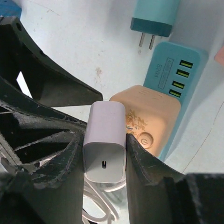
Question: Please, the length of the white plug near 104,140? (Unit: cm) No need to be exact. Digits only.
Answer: 6

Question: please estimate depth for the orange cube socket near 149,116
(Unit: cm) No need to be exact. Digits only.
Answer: 16

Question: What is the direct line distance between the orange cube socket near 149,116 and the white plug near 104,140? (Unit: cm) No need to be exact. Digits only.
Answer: 6

